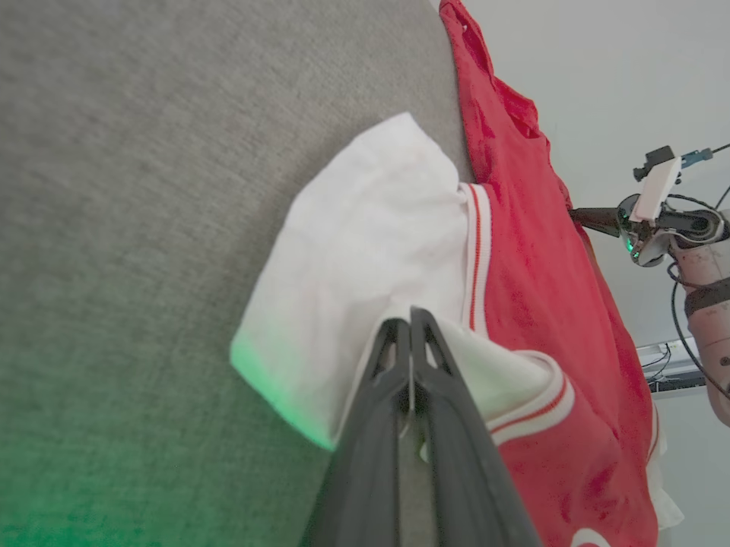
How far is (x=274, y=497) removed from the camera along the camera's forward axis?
96 millimetres

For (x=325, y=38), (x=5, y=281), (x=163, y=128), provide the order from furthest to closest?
(x=325, y=38) → (x=163, y=128) → (x=5, y=281)

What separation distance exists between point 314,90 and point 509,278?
0.390ft

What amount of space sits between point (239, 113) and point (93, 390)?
75 millimetres

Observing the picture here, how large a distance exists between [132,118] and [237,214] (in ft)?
0.100

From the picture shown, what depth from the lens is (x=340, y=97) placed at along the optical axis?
0.137 m

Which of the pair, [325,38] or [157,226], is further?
[325,38]

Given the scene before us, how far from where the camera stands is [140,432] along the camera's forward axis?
81 mm

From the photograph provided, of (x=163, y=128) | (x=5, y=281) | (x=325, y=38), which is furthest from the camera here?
(x=325, y=38)

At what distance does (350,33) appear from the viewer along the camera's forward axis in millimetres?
151

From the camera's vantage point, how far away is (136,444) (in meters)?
0.080

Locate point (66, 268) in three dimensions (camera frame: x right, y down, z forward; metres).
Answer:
(-0.057, -0.001, 0.077)

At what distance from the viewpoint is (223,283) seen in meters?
0.095

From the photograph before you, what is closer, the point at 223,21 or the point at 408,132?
the point at 223,21

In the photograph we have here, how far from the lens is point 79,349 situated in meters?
0.076

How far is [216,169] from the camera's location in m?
0.099

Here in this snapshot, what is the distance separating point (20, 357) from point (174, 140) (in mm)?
54

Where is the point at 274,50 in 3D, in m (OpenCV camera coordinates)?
(-0.029, -0.071, 0.121)

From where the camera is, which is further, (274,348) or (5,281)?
(274,348)

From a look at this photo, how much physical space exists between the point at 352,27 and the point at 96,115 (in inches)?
4.32

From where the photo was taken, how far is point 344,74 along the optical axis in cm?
14.1

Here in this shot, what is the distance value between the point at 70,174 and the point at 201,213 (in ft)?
0.083

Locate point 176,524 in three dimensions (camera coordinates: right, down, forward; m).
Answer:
(-0.039, 0.052, 0.082)
